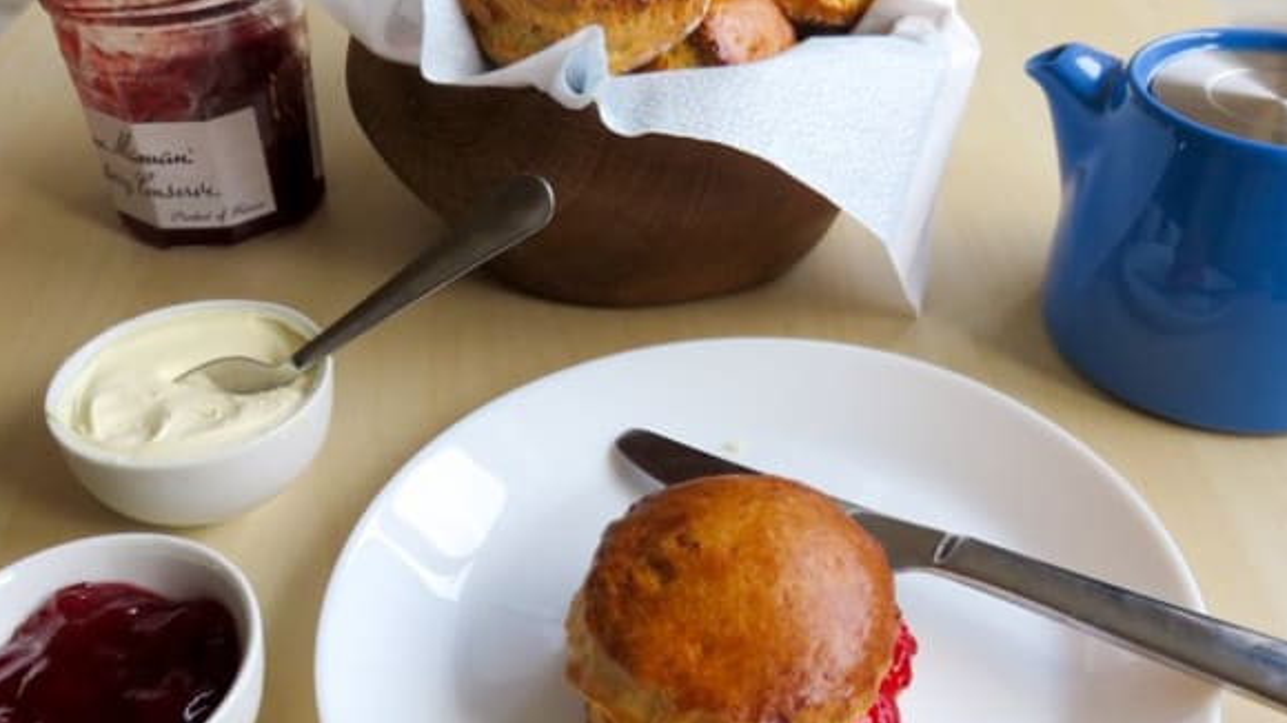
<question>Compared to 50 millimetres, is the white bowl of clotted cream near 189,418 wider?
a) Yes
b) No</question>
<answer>a)</answer>
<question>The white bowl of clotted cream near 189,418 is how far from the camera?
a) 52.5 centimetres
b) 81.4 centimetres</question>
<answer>a)</answer>
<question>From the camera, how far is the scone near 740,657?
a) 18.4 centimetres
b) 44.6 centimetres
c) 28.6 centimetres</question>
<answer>b)</answer>
